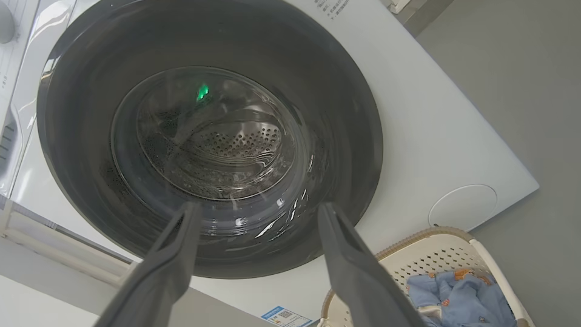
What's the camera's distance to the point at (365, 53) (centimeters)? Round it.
37 cm

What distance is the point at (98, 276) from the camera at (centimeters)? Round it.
157 cm

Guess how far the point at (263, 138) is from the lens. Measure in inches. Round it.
19 in

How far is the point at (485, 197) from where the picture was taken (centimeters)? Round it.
51 cm

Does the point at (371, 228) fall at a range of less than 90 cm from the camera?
yep

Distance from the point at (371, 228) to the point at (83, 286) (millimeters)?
1587 mm

